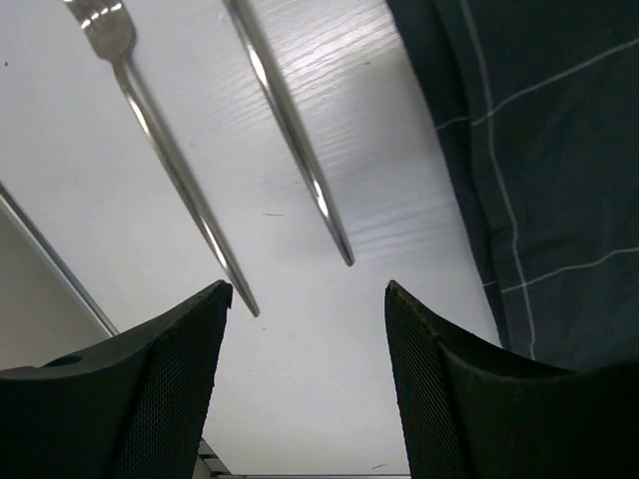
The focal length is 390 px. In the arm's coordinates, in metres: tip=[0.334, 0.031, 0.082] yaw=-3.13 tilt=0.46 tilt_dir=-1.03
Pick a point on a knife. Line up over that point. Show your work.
Knife: pixel (290, 120)
Spot straight below the gripper: (341, 214)
Error right in the image: about -0.025 m
Error up in the image: about 0.048 m
Image right, in the arm's axes = (cos(yaw), sin(yaw)) = (cos(-3.13), sin(-3.13)) = (-1.000, -0.012)
Image up, in the arm's axes = (-sin(yaw), cos(yaw)) = (0.012, -1.000)
Move = error right * image right + error up * image up = -0.025 * (-1.000, -0.012) + 0.048 * (0.012, -1.000) = (0.026, -0.048) m
New position = tip + move = (0.334, 0.031) + (0.026, -0.048) = (0.360, -0.017) m
Distance to move = sqrt(0.026^2 + (-0.048)^2) = 0.055 m
Lined up to begin with (within 0.02 m)? 0.055 >= 0.02, so no
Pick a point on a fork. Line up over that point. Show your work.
Fork: pixel (165, 139)
Spot straight below the gripper: (341, 214)
Error right in the image: about -0.098 m
Error up in the image: about 0.035 m
Image right, in the arm's axes = (cos(yaw), sin(yaw)) = (cos(-3.13), sin(-3.13)) = (-1.000, -0.012)
Image up, in the arm's axes = (-sin(yaw), cos(yaw)) = (0.012, -1.000)
Move = error right * image right + error up * image up = -0.098 * (-1.000, -0.012) + 0.035 * (0.012, -1.000) = (0.098, -0.034) m
New position = tip + move = (0.334, 0.031) + (0.098, -0.034) = (0.432, -0.003) m
Distance to move = sqrt(0.098^2 + (-0.034)^2) = 0.104 m
Lined up to begin with (within 0.02 m)? 0.104 >= 0.02, so no
